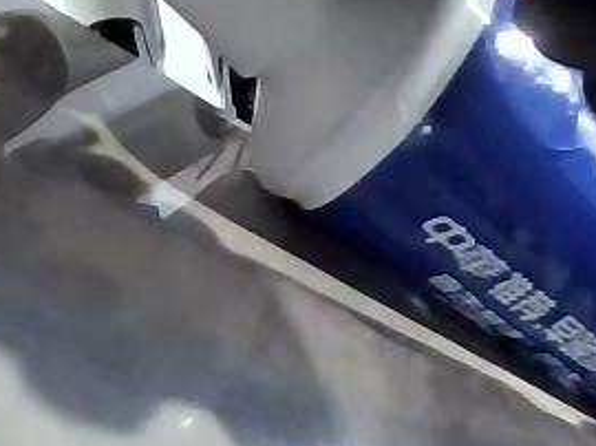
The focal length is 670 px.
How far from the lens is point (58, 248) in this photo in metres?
0.127

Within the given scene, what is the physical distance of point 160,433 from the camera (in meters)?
0.118

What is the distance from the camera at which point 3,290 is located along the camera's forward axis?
0.121 metres

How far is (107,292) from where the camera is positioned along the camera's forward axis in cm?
12.7

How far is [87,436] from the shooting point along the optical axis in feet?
0.369
